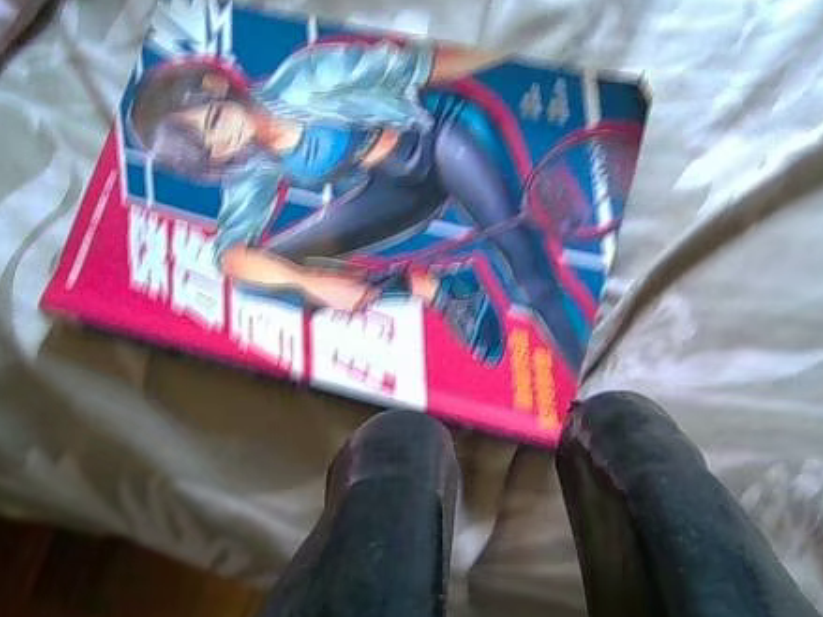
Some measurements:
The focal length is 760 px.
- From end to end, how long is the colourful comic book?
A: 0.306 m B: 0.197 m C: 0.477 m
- B: 0.197 m
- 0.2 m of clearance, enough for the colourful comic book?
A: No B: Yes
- B: Yes
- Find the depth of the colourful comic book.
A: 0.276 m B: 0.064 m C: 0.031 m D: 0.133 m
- A: 0.276 m
